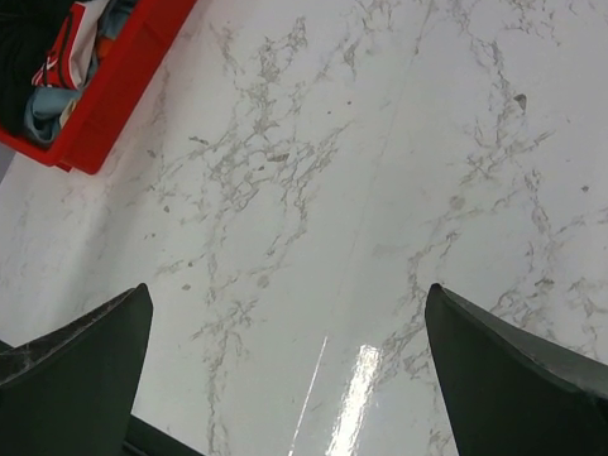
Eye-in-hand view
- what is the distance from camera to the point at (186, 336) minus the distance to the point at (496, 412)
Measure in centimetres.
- The camera's distance to the point at (186, 336) is greater than its distance to the point at (496, 412) by 39.8 cm.
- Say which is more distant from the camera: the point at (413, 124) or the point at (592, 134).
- Of the point at (413, 124) and the point at (592, 134), the more distant from the viewpoint is the point at (413, 124).
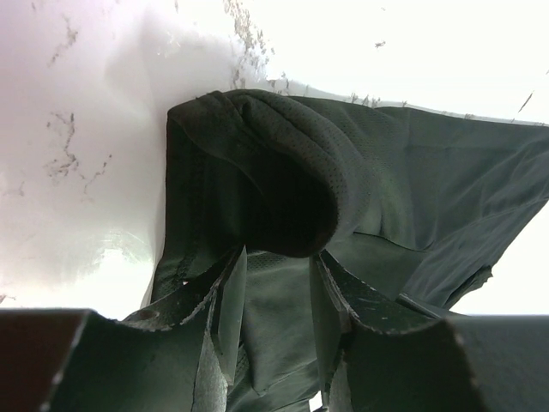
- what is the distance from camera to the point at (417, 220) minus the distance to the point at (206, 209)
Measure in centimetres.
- The camera's distance to the point at (417, 220) is greater than its distance to the point at (206, 209) by 12.2 cm.
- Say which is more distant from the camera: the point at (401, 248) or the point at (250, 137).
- Of the point at (401, 248) and the point at (250, 137), the more distant from the viewpoint is the point at (401, 248).
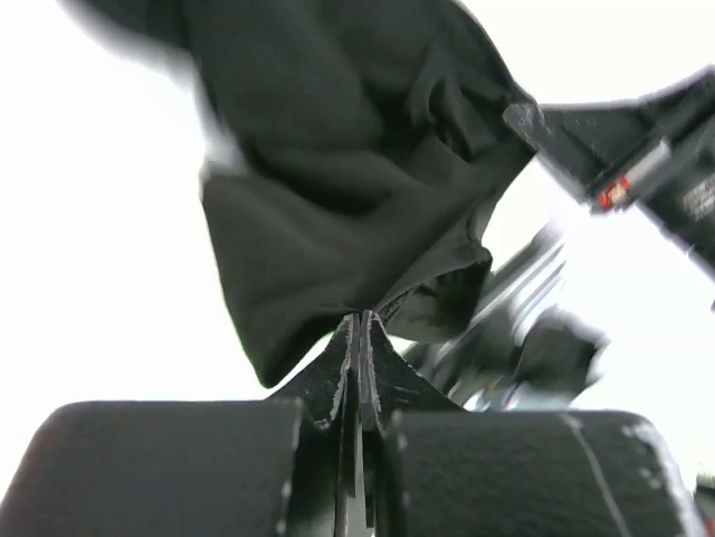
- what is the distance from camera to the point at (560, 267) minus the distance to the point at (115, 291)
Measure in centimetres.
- The camera's distance to the point at (560, 267) is greater than its distance to the point at (115, 291) by 47.4 cm.
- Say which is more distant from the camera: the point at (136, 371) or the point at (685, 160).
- Of the point at (136, 371) and the point at (685, 160), the more distant from the viewpoint is the point at (136, 371).
